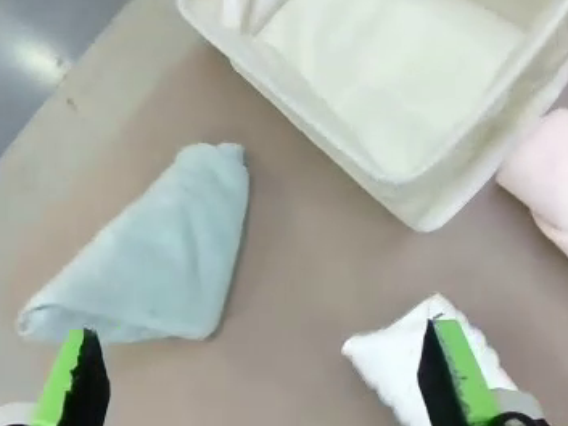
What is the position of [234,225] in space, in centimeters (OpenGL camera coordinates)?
(-4.5, -1.2, -52.4)

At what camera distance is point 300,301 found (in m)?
0.523

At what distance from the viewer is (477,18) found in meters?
0.503

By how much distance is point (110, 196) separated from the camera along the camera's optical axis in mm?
610

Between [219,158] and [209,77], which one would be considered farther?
[209,77]

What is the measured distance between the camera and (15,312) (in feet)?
2.072

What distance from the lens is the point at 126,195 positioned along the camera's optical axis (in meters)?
0.604

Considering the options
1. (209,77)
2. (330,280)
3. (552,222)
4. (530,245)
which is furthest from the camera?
(209,77)

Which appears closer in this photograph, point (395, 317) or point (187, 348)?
point (395, 317)

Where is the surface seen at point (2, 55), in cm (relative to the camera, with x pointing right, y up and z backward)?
(-109.3, 60.8, -202.8)

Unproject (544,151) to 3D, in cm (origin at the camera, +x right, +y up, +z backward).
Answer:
(19.3, 4.3, -40.1)

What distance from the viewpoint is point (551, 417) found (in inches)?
17.02

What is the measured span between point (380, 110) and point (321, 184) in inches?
3.42

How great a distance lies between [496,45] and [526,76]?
0.116m

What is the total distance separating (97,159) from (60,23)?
1579 mm

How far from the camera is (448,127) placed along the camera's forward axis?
498 millimetres

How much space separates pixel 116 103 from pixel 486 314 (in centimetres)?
152.5

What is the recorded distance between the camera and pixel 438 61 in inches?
20.07

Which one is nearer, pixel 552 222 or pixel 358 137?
pixel 552 222

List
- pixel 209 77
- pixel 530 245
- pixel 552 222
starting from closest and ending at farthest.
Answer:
pixel 552 222
pixel 530 245
pixel 209 77

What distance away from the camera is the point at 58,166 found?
5.873 feet

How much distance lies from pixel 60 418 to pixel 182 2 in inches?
17.26

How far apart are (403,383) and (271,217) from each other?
20.6 cm
